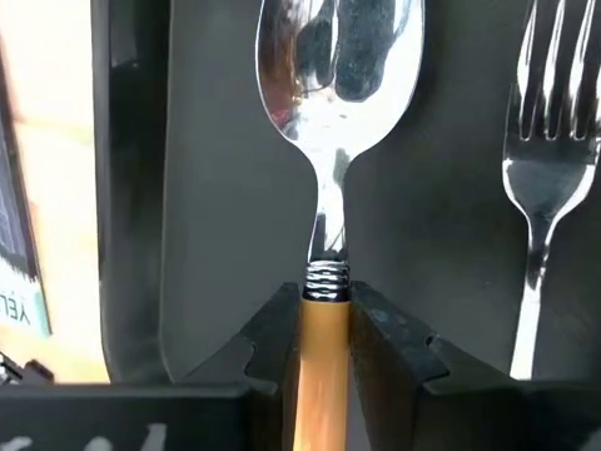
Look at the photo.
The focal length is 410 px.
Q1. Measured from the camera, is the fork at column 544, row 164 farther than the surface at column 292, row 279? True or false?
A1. False.

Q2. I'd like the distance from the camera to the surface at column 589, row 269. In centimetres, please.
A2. I'd say 11 centimetres.

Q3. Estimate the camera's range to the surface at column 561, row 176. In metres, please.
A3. Approximately 0.11 metres.

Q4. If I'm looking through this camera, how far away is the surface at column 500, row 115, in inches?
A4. Roughly 4 inches.

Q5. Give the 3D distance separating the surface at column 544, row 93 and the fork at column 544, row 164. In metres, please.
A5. Roughly 0.02 metres.

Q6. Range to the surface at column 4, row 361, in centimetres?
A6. The depth is 31 centimetres.

